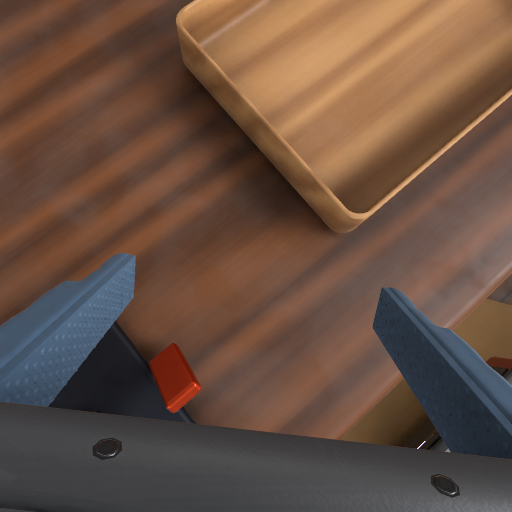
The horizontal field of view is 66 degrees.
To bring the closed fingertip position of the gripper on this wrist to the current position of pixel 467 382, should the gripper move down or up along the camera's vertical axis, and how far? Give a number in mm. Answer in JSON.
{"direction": "down", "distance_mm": 21}

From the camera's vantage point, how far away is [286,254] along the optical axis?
0.33 metres

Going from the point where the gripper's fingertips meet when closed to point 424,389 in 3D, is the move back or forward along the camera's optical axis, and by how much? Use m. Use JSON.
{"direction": "back", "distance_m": 0.060}

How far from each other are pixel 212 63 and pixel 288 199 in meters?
0.12

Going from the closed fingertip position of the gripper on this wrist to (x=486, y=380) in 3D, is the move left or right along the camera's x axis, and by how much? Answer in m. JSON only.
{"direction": "right", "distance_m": 0.073}

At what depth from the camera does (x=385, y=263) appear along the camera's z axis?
1.086 ft

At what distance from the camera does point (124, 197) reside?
328mm

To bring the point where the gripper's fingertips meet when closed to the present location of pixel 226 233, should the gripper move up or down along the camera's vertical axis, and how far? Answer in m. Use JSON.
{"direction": "up", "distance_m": 0.038}

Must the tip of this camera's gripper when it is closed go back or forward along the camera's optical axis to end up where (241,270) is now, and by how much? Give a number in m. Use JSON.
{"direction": "forward", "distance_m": 0.115}

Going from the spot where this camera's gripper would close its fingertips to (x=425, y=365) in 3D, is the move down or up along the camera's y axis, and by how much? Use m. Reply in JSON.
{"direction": "down", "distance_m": 0.023}

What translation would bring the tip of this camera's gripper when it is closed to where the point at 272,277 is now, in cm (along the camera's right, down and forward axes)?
(1.3, -0.1, 11.6)

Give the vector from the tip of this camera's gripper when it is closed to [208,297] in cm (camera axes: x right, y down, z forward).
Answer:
(-3.9, 1.5, 11.0)

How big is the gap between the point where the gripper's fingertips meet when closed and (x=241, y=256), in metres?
0.12

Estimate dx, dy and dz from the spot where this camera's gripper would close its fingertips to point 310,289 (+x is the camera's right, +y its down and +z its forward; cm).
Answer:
(4.4, 0.9, 11.6)

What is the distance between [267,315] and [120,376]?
120 mm

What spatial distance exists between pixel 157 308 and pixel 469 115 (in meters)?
0.32

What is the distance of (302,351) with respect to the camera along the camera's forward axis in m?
0.31

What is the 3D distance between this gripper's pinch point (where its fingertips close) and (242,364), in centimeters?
12.2

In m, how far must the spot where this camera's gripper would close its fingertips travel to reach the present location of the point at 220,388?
0.13

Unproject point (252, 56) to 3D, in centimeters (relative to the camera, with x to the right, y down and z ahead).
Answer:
(-0.3, -18.1, 35.4)
